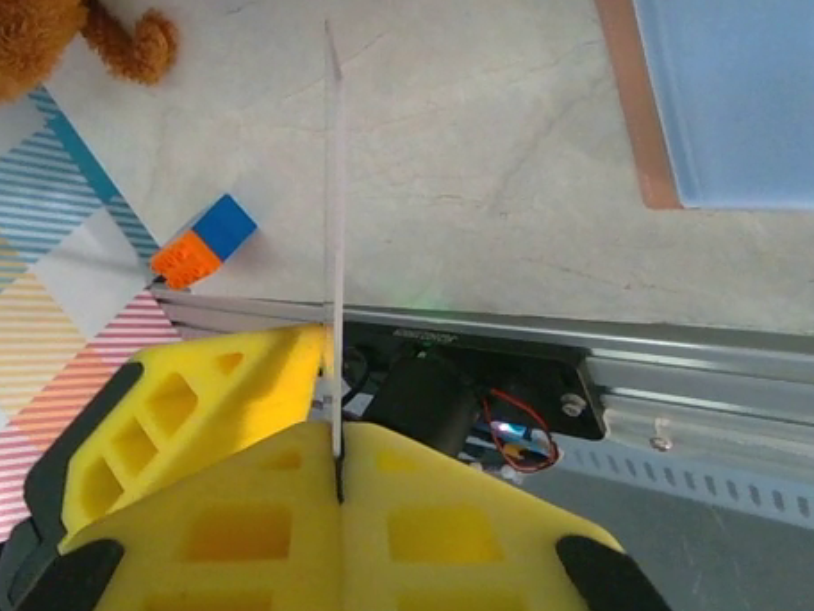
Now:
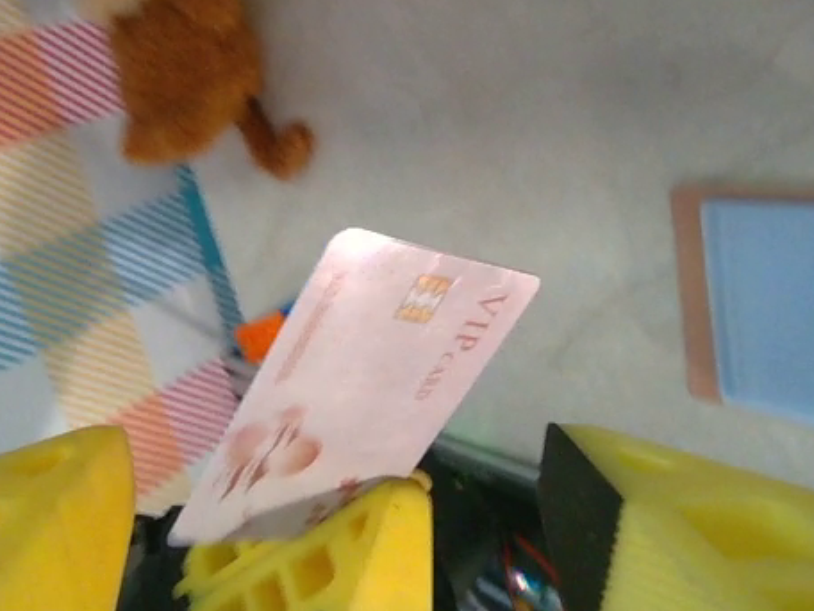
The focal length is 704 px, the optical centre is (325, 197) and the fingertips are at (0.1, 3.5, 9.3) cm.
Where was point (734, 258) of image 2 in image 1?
[675, 43]
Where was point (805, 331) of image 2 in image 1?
[767, 107]
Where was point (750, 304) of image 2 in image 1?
[701, 92]
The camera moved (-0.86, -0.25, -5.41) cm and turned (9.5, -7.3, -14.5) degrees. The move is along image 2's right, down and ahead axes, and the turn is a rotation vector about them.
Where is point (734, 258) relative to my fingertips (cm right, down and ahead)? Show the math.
Same point in image 1: (675, 43)
Lens distortion: small
Without the rotation = (675, 43) rotated by (-9.5, 7.3, 14.5) degrees = (804, 263)
Disparity in x = 804 - 734 = 70 px
Pixels from centre = 804 - 325 = 479 px
Depth = (focal length * move right - pixels from centre * move ahead) / disparity = (704 * (-0.86) - 479 * (-5.41)) / 70 = (-605.44 - (-2591.39)) / 70 = 1985.95 / 70 = 28.4 cm
Right of the camera ~ 16.7 cm
Down from the camera ~ 2.5 cm
From the fingertips = (right, down, depth) - fingertips = (16.7, 2.5, 28.4) - (0.1, 3.5, 9.3) = (16.6, -1.0, 19.1) cm
If I closed now, would that point be between the fingertips? no
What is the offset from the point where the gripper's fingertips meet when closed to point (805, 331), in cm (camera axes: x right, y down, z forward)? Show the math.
Same point in image 1: (767, 107)
Lens distortion: small
Without the rotation = (767, 107) rotated by (-9.5, 7.3, 14.5) degrees = (901, 357)
Disparity in x = 901 - 805 = 96 px
Pixels from centre = 901 - 325 = 576 px
Depth = (focal length * move right - pixels from centre * move ahead) / disparity = (704 * (-0.86) - 576 * (-5.41)) / 96 = (-605.44 - (-3116.16)) / 96 = 2510.72 / 96 = 26.2 cm
Right of the camera ~ 18.1 cm
Down from the camera ~ 5.1 cm
From the fingertips = (right, down, depth) - fingertips = (18.1, 5.1, 26.2) - (0.1, 3.5, 9.3) = (18.0, 1.6, 16.9) cm
If I closed now, would that point be between the fingertips? no
